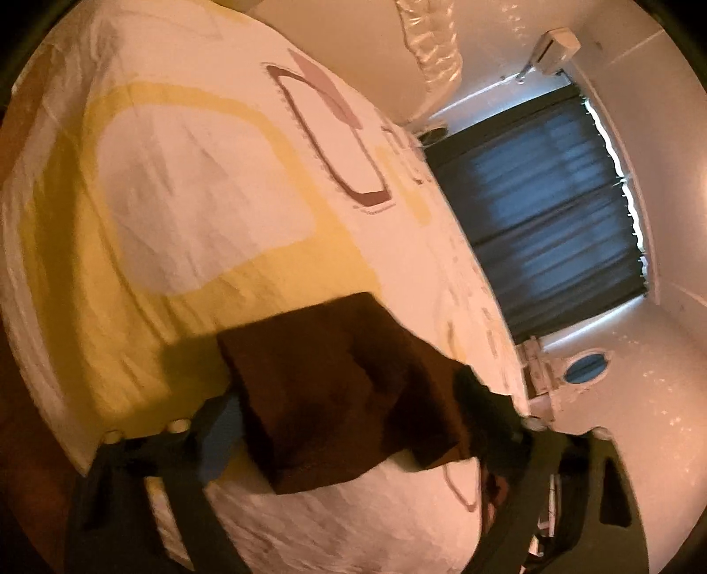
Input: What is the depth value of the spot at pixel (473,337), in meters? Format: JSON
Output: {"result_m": 0.53}
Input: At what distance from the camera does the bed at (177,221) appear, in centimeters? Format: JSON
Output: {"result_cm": 9}
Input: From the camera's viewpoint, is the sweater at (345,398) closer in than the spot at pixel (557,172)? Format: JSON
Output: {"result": true}
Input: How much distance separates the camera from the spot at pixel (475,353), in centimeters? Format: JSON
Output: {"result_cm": 49}
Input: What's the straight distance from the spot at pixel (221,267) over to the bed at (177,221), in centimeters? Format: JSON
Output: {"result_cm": 3}
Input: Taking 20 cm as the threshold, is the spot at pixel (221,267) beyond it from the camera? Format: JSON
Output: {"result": false}
